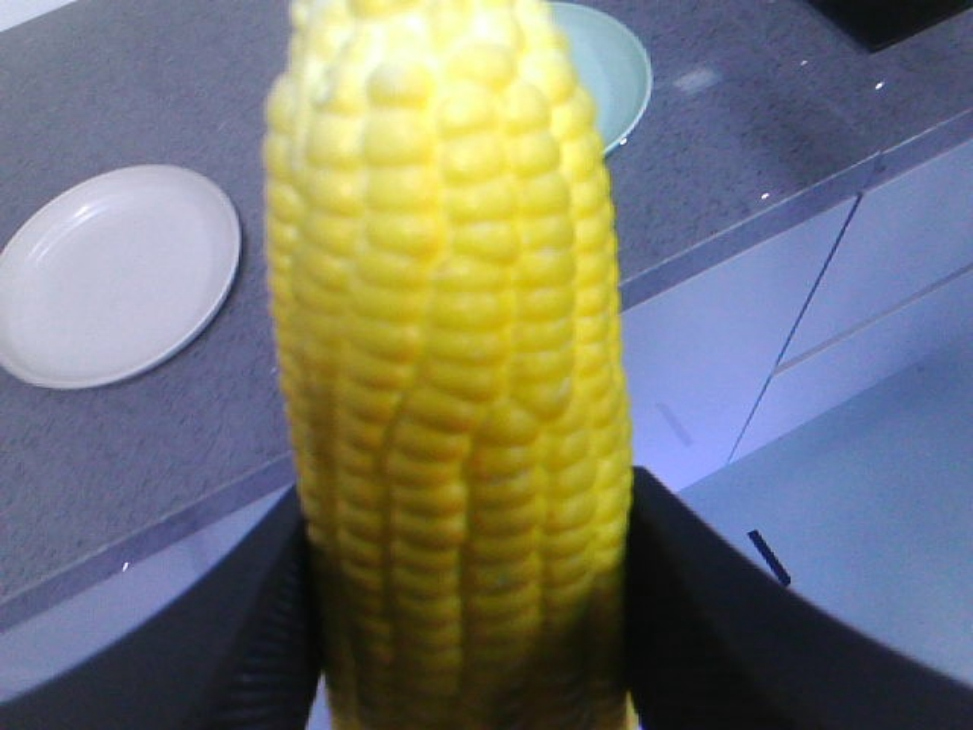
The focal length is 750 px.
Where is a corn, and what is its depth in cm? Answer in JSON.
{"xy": [441, 231], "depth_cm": 8.0}
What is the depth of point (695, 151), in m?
0.579
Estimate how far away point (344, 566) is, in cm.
9.5
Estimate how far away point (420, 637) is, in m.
0.072
